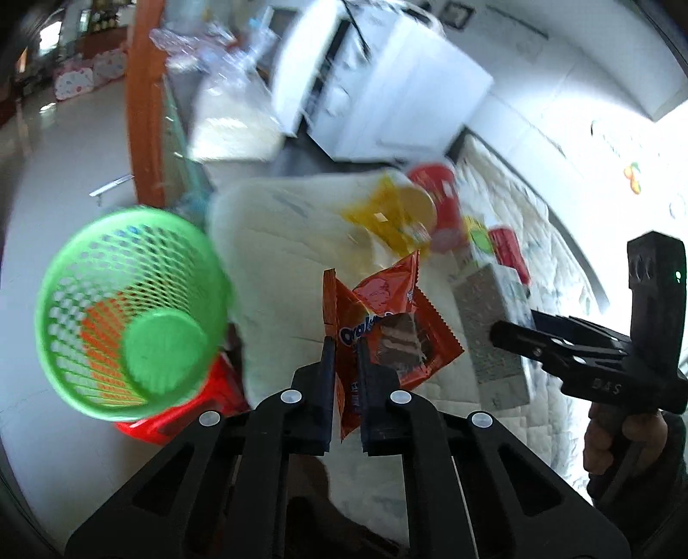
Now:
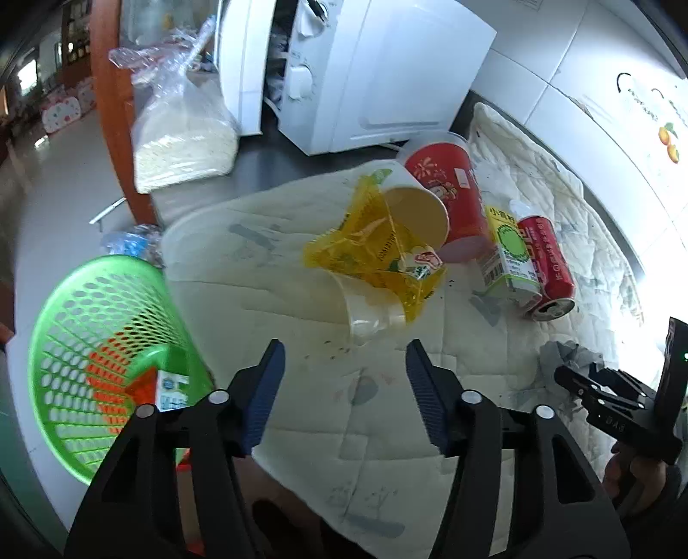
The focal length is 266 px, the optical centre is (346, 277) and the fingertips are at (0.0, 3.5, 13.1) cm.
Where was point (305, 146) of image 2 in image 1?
[330, 152]
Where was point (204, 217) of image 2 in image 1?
[253, 185]
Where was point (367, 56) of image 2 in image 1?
[393, 90]
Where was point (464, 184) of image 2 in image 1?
[449, 195]
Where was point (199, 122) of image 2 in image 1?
[254, 113]
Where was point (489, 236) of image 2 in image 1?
[464, 232]
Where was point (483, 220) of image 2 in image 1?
[460, 221]
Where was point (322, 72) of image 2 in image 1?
[357, 97]
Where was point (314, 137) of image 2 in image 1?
[339, 146]
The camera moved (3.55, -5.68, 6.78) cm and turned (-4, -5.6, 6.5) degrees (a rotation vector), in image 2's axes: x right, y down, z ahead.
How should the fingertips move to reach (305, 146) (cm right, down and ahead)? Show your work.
Match in image 1: (330, 152)
Lens distortion: small
Corrected for the turn = (330, 152) rotated by (4, 5.6, -6.5) degrees = (340, 130)
Disparity in x = 340 − 305 = 35 px
Pixels from centre = 340 − 346 = -6 px
Depth = (focal length × move right − pixels from centre × move ahead) / disparity = (266 × 3.55 − (-6) × 6.78) / 35 = (944.3 − (-40.68)) / 35 = 984.98 / 35 = 28.1 cm
Right of the camera ≈ -4.8 cm
Down from the camera ≈ -15.4 cm
Offset = (right, down, depth) − fingertips = (-4.8, -15.4, 28.1) − (0.0, 3.5, 13.1) = (-4.8, -18.9, 15.0) cm
Would the fingertips close on that exact spot? no
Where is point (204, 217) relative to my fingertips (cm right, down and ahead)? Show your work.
Match in image 1: (253, 185)
Lens distortion: too large to triangulate
Depth by eye ≈ 19.8 cm
Right of the camera ≈ -12.1 cm
Down from the camera ≈ -5.1 cm
Offset = (right, down, depth) − fingertips = (-12.1, -5.1, 19.8) − (0.0, 3.5, 13.1) = (-12.1, -8.6, 6.7) cm
Would the fingertips close on that exact spot? no
